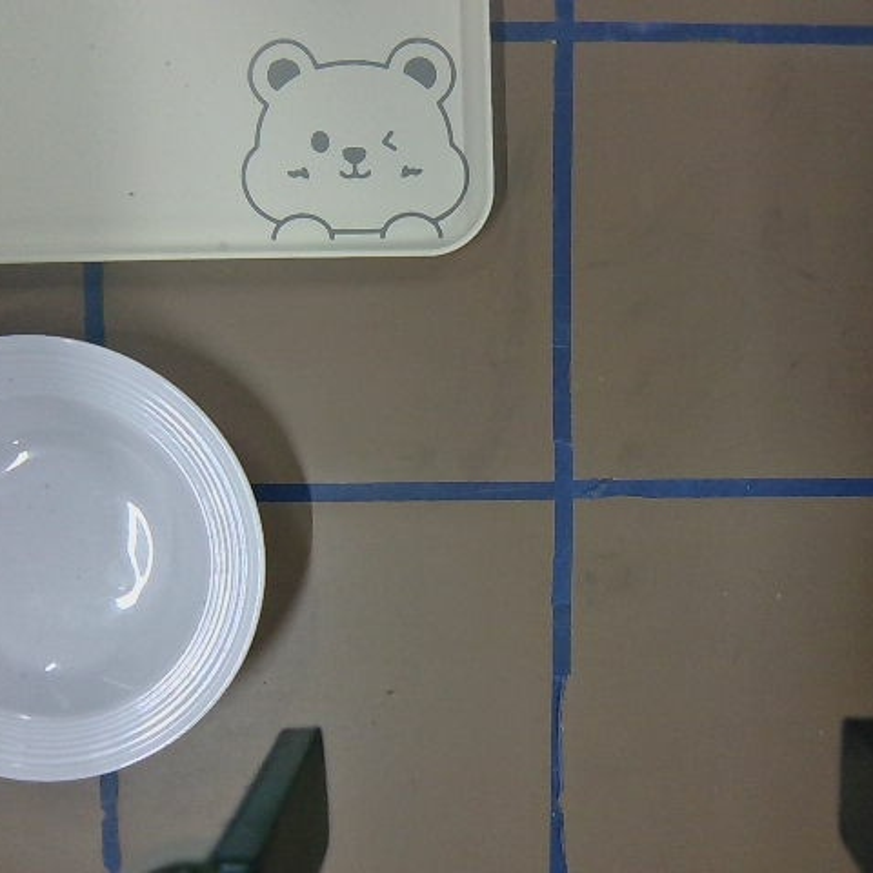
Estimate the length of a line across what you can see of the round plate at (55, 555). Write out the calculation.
True size ≈ 22.2 cm
Edges: (97, 346), (97, 775)
Size in the image = 775 - 346 = 429 px
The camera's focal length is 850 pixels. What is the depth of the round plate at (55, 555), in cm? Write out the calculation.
Distance from the camera = focal length · true size / size in the image = 850 · 22.2 / 429 = 44.0 cm
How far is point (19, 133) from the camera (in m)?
0.432
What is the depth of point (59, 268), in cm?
44.1
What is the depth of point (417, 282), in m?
0.448
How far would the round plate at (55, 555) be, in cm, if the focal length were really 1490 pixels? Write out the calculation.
Distance from the camera = focal length · true size / size in the image = 1490 · 22.2 / 429 = 77.1 cm
